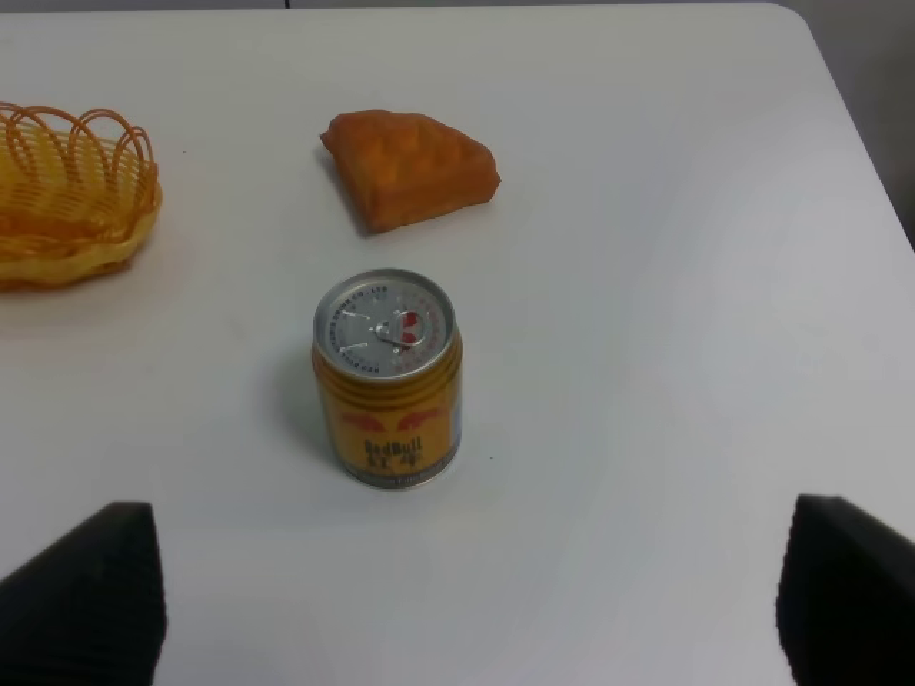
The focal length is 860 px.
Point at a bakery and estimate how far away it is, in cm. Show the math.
Location: (411, 166)
Opposite edges: (339, 180), (475, 140)
Size in the image = sqrt((475 - 339)^2 + (180 - 140)^2) = 142 px
Physical size: about 8.5 cm
Distance from the camera = focal length * physical size / size in the image = 860 * 8.5 / 142 = 51.5 cm
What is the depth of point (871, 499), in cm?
40.9
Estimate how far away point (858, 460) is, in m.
0.42
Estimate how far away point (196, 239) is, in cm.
50.8
